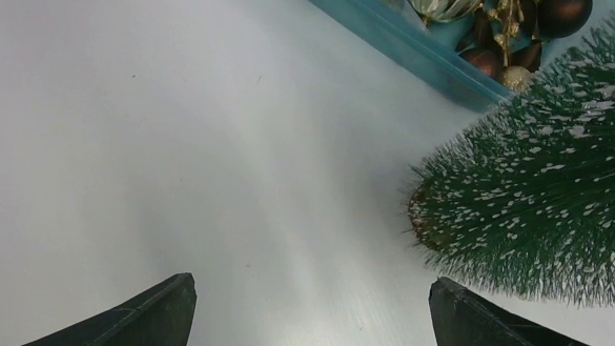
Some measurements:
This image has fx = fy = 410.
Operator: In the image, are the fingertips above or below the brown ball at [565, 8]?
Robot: below
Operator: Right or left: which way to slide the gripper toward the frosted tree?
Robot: right
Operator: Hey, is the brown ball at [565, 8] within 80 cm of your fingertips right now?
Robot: yes
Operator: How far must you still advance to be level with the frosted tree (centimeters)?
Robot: 5.2 cm
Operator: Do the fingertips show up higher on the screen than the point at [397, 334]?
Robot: yes
